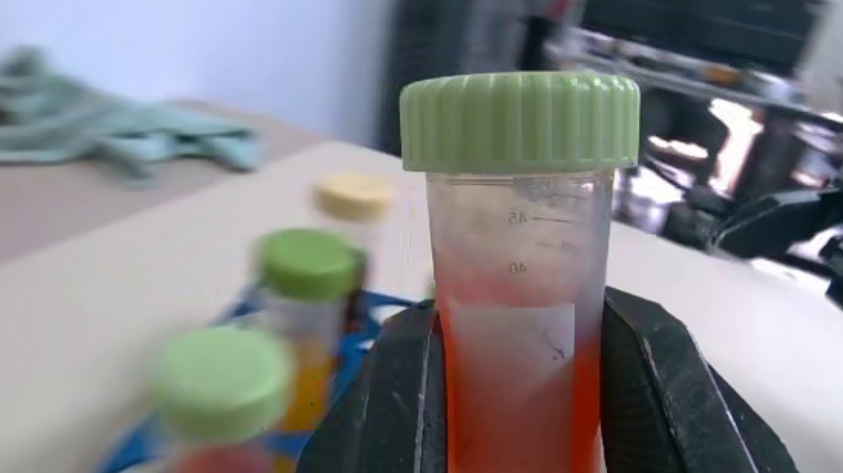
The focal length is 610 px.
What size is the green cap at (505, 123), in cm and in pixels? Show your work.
Real size ~ 3.2 cm
Opposite edges: (402, 123), (638, 123)
Size in the image = 638 - 402 = 236 px
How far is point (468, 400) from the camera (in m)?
0.088
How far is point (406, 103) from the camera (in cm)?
8.3
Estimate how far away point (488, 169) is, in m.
0.077
